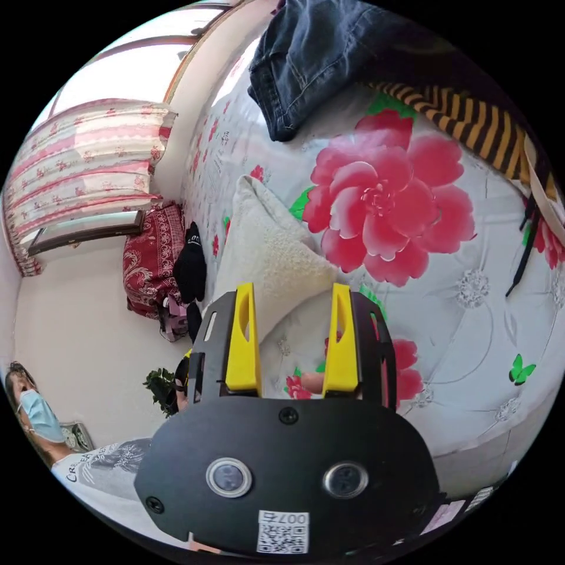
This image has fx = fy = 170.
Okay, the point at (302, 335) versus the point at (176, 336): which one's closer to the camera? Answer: the point at (302, 335)
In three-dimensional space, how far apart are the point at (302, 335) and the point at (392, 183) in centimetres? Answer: around 26.3 cm
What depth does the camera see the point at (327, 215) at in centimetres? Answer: around 21.2 cm
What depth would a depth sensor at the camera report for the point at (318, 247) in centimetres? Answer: around 23.1 cm
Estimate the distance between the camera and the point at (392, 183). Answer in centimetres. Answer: around 13.6 cm
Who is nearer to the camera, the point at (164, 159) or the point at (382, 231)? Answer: the point at (382, 231)
